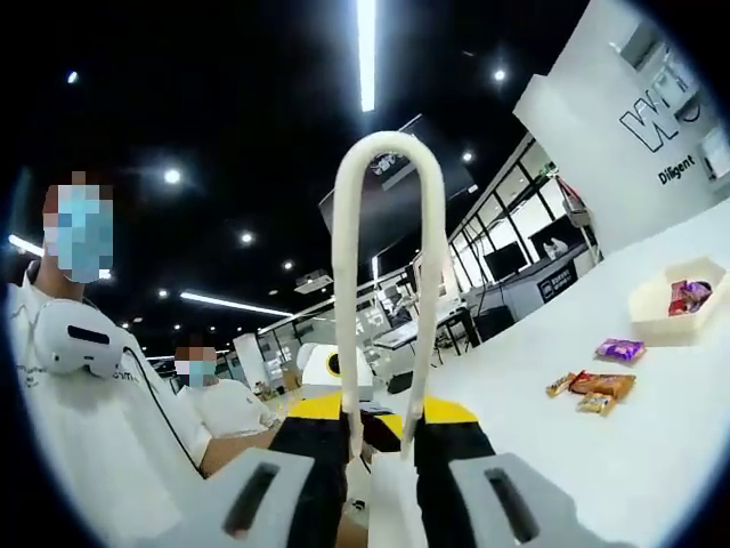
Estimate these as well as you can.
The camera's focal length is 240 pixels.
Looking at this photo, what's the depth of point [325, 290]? 219.3 in
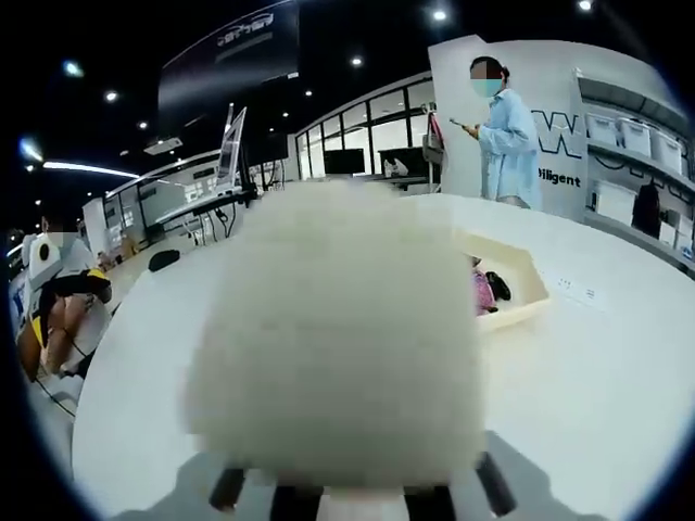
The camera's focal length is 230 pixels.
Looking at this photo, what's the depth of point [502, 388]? 4.5 in
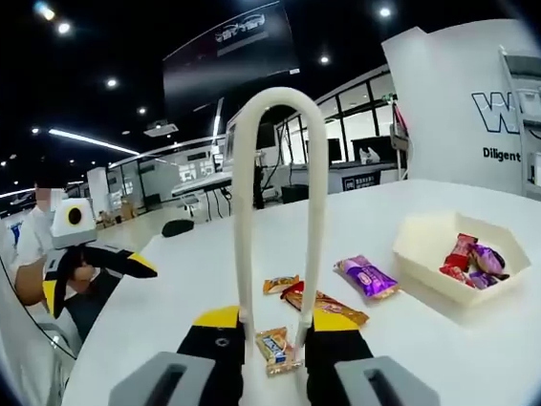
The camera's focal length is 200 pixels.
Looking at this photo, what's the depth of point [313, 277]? 2.9 in
